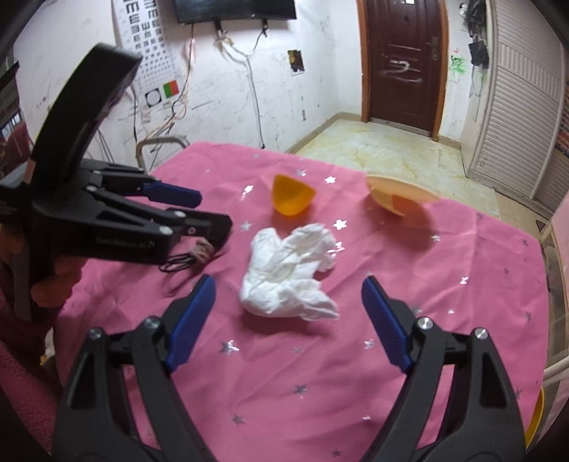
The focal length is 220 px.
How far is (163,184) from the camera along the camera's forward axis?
0.553 feet

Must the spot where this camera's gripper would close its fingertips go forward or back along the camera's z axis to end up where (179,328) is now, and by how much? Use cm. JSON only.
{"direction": "back", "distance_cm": 6.2}

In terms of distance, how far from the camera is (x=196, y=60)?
0.758 metres

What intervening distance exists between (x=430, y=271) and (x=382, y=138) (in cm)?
210.6

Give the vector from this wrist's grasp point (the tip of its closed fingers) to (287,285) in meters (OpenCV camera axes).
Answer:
(-0.001, 0.002, 0.006)

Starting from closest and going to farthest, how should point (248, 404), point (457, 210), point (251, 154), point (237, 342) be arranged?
point (248, 404) < point (237, 342) < point (457, 210) < point (251, 154)

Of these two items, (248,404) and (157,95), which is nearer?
(248,404)

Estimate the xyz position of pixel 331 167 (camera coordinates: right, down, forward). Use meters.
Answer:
(0.052, -0.069, 0.255)

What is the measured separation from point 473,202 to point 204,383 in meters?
1.788

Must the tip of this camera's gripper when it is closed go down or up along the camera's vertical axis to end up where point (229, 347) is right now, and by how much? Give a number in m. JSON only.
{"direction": "down", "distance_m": 0.046}

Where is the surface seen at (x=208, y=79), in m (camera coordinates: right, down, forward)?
(-0.402, -0.730, 0.869)

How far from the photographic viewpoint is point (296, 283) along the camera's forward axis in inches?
5.37

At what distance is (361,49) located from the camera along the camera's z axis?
62.45 inches

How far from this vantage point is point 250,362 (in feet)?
0.392

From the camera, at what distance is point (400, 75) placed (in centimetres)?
161.3

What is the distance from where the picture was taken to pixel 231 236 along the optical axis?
7.74 inches

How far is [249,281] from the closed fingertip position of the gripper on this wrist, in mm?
31

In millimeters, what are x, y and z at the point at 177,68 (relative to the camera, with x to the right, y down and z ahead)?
(-497, -707, 704)

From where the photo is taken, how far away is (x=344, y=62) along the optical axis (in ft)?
5.890

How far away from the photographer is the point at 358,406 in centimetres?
9.1

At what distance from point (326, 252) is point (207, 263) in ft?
0.332

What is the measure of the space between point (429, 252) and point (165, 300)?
0.227 meters

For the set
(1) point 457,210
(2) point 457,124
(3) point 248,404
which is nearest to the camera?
(3) point 248,404

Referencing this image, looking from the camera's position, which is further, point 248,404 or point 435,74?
point 435,74

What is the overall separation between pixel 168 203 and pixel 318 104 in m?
2.064

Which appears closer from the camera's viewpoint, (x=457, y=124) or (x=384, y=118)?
(x=457, y=124)

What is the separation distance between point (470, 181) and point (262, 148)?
1.713 m
